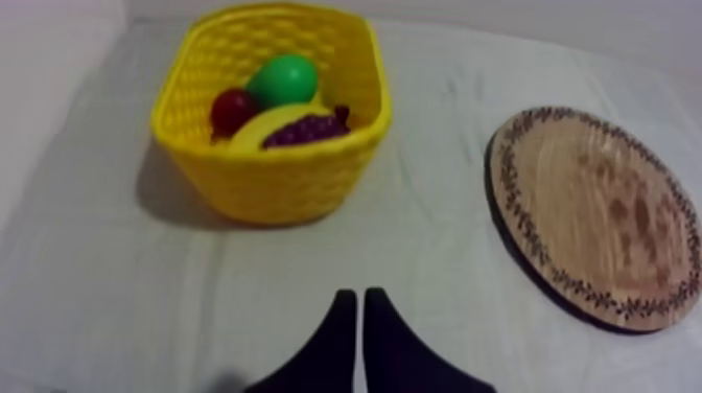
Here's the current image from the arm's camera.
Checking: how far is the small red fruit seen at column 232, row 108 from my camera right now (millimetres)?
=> 384
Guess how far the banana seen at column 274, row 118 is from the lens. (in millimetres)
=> 354
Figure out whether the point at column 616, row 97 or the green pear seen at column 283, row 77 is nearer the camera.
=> green pear seen at column 283, row 77
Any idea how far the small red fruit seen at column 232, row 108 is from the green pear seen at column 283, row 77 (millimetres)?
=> 60
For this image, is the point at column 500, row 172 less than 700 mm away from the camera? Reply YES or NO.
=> YES
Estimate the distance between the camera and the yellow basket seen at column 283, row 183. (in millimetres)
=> 293
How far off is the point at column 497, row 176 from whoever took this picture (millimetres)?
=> 395
